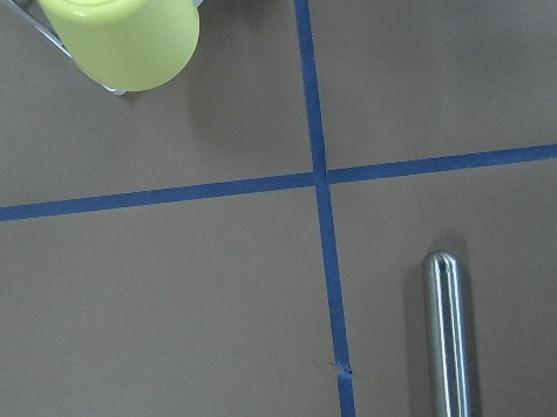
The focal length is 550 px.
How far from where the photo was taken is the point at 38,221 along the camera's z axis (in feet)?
1.268

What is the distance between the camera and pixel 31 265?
15.20 inches

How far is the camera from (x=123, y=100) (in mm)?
386

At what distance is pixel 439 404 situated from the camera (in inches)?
14.37

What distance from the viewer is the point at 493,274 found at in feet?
1.232

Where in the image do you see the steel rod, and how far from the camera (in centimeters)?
[450,371], 36.2 centimeters

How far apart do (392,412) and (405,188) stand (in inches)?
6.15

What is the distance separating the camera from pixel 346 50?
381 millimetres

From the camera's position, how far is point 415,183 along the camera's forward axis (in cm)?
37.8

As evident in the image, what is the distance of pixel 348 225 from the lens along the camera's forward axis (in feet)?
1.244

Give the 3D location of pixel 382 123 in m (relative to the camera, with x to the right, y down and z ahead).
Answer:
(0.073, -0.059, 0.380)

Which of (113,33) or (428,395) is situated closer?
(113,33)

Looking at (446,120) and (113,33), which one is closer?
(113,33)

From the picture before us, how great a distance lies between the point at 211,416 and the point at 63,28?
26.8 cm

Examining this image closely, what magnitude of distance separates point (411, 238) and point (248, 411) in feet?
0.544

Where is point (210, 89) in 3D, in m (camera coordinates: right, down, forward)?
(-0.048, -0.084, 0.384)

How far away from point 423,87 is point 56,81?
10.16 inches
